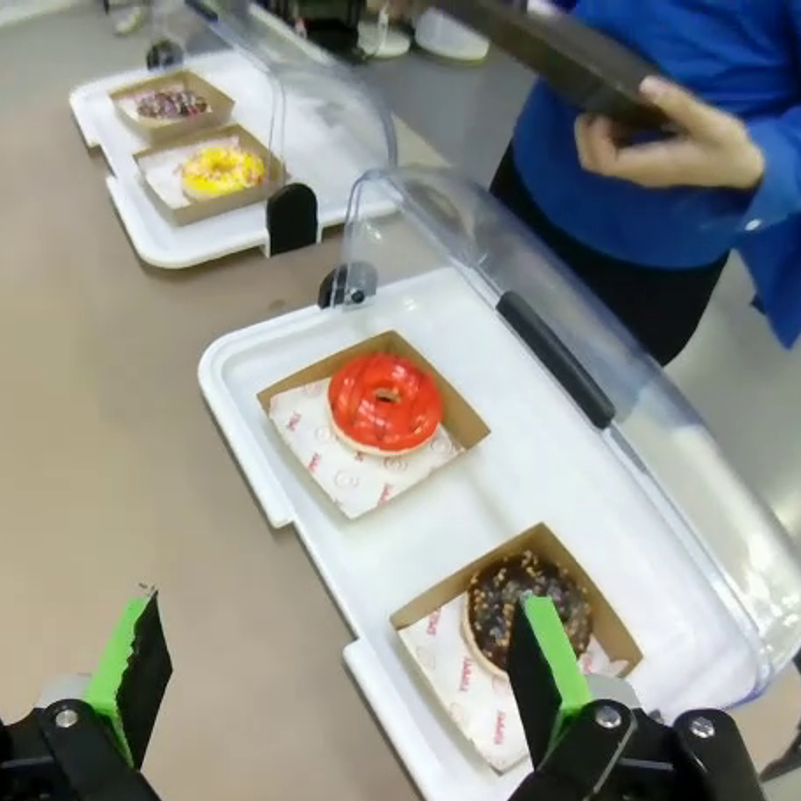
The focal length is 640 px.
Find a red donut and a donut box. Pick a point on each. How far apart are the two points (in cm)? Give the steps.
Red donut: pixel (387, 411), depth ≈ 48.5 cm
Donut box: pixel (360, 482), depth ≈ 48.8 cm
Gap across the image ≈ 5.7 cm
Depth gap = 48.8 − 48.5 = 0.3 cm
Straight-line distance = √(gap across the image² + depth gap²) = √(5.7² + 0.3²) = 5.7 cm
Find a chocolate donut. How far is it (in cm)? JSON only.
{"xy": [512, 578], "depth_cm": 42.1}
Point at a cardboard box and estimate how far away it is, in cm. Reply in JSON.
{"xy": [160, 132], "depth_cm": 72.6}
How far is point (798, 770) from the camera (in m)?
1.048
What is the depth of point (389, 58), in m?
2.815
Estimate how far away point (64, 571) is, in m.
0.437
